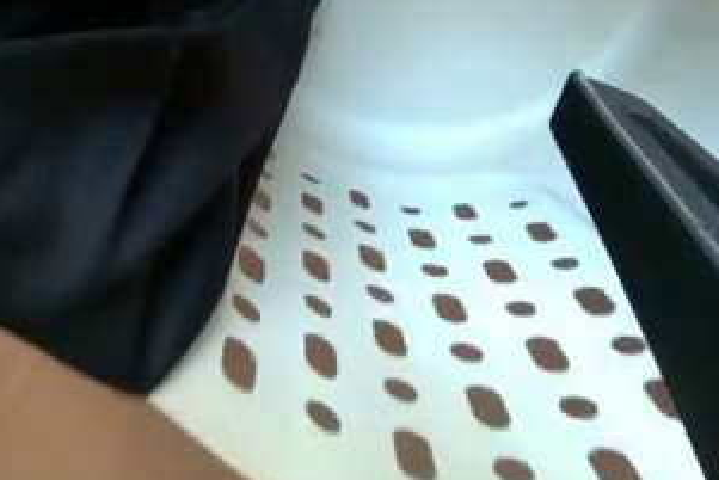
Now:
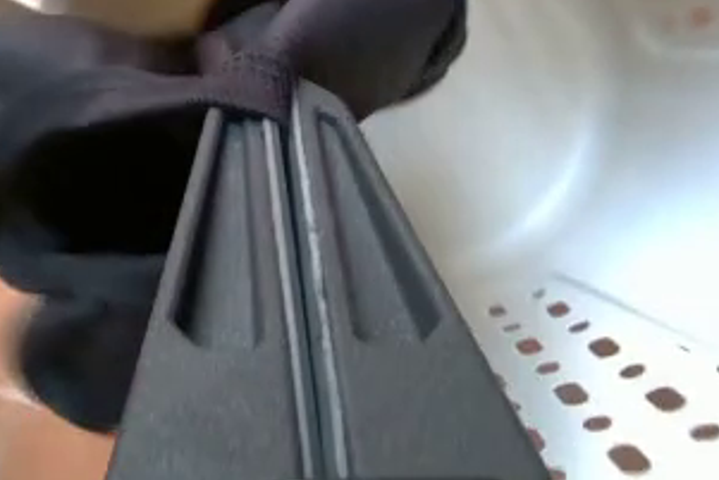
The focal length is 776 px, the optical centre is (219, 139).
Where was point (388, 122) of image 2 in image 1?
out of view
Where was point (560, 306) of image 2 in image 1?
[543, 229]
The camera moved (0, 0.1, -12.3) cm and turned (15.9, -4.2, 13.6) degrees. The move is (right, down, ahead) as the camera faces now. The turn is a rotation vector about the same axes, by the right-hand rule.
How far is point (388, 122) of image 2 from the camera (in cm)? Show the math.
In image 1: out of view, so can't triangulate
Estimated depth ≈ 59.4 cm
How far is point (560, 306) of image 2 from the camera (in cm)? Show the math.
In image 1: (543, 229)
Lens distortion: small
Corrected for the turn = (543, 229) rotated by (-15.9, 4.2, -13.6) degrees = (675, 369)
Shift in x = 675 − 560 = 115 px
Pixels from centre = 675 − 219 = 456 px
Depth = (focal length × move right − pixels from centre × move ahead) / shift = (776 × 0 − 456 × (-12.3)) / 115 = (0 − (-5608.8)) / 115 = 5608.8 / 115 = 48.8 cm
